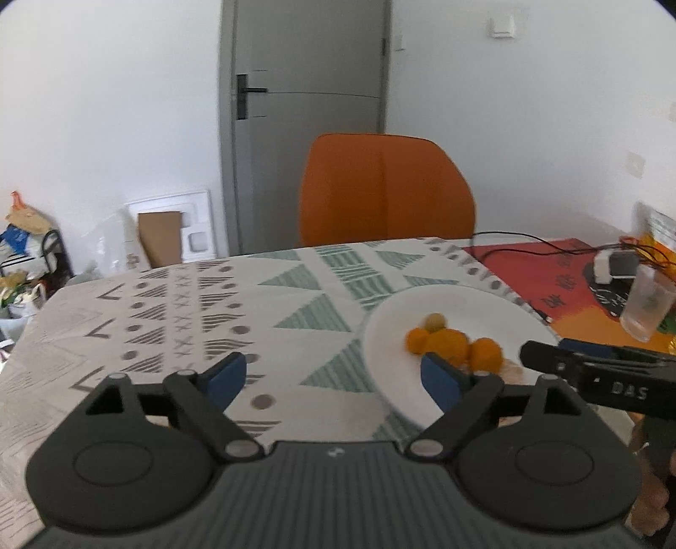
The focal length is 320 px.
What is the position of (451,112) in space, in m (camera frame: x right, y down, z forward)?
(0.470, -0.682, 1.073)

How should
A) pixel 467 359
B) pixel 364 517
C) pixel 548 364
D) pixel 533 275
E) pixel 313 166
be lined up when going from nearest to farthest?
1. pixel 364 517
2. pixel 548 364
3. pixel 467 359
4. pixel 533 275
5. pixel 313 166

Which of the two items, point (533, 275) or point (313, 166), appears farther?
point (313, 166)

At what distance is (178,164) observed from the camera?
4.388 ft

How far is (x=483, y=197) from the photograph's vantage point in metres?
1.029

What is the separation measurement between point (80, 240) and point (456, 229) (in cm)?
178.8

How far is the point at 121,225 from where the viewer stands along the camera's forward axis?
1224 millimetres

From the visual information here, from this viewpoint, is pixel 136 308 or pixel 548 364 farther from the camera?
pixel 136 308

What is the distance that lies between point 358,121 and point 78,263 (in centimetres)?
175.2

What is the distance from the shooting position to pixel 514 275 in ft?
1.506

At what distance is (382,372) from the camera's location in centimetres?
24.2

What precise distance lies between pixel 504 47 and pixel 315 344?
1.104 metres

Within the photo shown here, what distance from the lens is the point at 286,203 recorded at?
162.3 cm

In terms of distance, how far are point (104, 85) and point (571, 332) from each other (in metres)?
1.871

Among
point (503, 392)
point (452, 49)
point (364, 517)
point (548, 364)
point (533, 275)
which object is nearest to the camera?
point (364, 517)

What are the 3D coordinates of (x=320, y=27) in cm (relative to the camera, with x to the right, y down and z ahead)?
(-7.2, -127.7, 118.9)

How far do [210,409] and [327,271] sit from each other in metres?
0.356

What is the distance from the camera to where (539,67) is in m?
0.624

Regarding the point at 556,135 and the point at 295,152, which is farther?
the point at 295,152

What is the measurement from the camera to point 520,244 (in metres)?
0.570

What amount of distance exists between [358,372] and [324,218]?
17.23 inches

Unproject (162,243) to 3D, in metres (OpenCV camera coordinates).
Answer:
(-0.893, -0.201, 1.438)

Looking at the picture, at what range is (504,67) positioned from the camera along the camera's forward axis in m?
0.750
